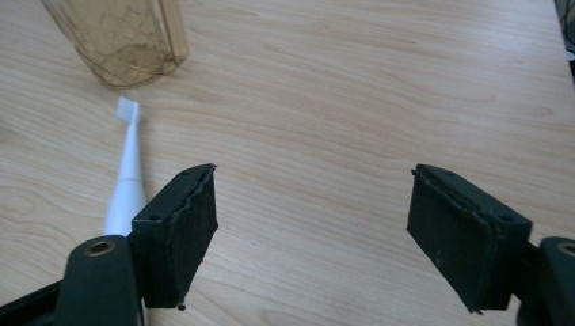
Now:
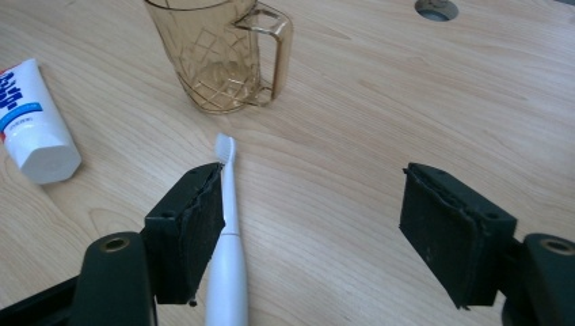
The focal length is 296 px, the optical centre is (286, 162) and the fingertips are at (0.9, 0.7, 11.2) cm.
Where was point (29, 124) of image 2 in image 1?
out of view
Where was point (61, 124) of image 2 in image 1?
out of view
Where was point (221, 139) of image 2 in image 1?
[123, 102]
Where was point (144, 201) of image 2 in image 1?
[45, 172]
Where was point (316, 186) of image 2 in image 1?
[223, 135]
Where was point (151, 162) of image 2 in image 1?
[56, 138]
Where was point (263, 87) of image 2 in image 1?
[171, 59]
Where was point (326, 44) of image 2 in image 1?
[234, 21]
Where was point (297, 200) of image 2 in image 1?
[205, 149]
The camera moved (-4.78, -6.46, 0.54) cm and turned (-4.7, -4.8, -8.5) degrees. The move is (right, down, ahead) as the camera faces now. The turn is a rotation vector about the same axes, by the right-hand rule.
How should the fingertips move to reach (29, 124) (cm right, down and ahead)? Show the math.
In image 1: out of view, so can't triangulate
Depth by eye ≈ 21.6 cm
Right of the camera ≈ -19.0 cm
Down from the camera ≈ -2.8 cm
Offset = (right, down, depth) - fingertips = (-19.0, -2.8, 21.6) - (0.9, 0.7, 11.2) = (-19.9, -3.5, 10.4) cm
Between the fingers? no
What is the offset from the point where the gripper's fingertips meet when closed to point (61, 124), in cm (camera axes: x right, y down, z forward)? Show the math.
In image 1: out of view, so can't triangulate
Depth by eye ≈ 23.5 cm
Right of the camera ≈ -18.1 cm
Down from the camera ≈ -3.1 cm
Offset = (right, down, depth) - fingertips = (-18.1, -3.1, 23.5) - (0.9, 0.7, 11.2) = (-19.0, -3.8, 12.3) cm
Between the fingers? no
